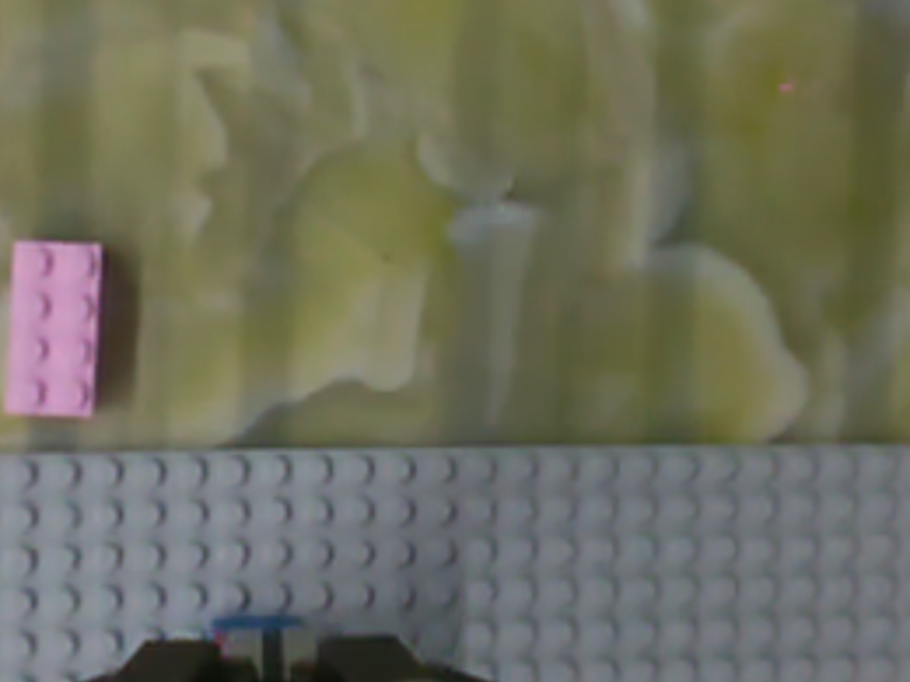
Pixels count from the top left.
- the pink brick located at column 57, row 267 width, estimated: 15 millimeters
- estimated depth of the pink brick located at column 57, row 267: 287 millimeters
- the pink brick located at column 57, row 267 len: 31 millimeters
